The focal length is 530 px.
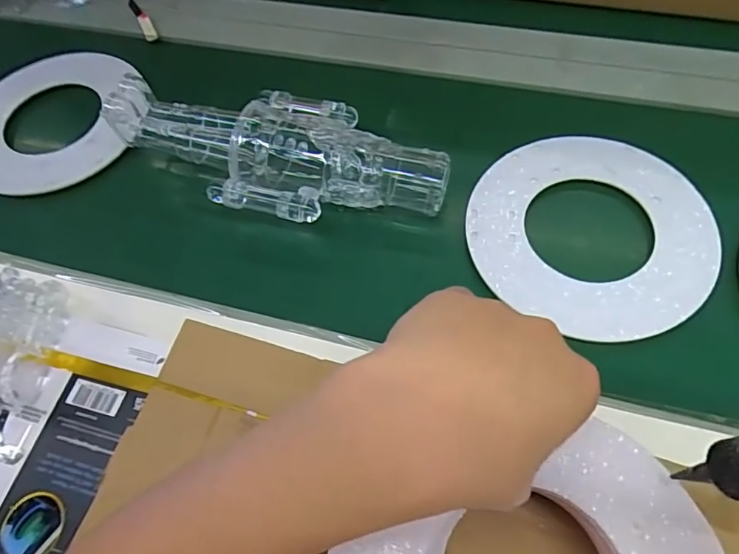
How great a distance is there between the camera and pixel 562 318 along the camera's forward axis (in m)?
0.398

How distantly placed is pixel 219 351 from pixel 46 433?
13.4 centimetres

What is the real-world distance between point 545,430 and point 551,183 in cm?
30.5

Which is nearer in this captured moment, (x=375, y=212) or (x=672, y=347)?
(x=672, y=347)

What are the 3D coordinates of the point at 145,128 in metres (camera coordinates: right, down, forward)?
(-0.201, -0.133, 0.474)

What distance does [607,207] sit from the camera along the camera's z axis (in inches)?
17.46

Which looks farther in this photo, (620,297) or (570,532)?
(620,297)

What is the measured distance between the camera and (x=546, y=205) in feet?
1.468

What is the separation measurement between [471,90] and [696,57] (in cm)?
22.1

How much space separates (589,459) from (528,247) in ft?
0.623

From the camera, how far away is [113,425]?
1.260ft

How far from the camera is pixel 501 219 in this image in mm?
441

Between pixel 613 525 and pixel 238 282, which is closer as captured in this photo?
pixel 613 525

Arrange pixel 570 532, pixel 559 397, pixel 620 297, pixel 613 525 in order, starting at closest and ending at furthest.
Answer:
pixel 559 397
pixel 613 525
pixel 570 532
pixel 620 297

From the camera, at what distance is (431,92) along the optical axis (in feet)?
1.722

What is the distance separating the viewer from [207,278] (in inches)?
19.53

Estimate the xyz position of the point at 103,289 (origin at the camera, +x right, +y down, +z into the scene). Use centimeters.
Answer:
(-21.1, 1.0, 41.8)

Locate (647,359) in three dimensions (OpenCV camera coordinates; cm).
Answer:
(20.3, 6.0, 38.3)

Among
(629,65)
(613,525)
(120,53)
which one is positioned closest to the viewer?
(613,525)

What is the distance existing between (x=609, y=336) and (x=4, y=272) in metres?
0.445

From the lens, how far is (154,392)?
390mm

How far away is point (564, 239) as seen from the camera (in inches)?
16.99

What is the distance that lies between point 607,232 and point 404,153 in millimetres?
179
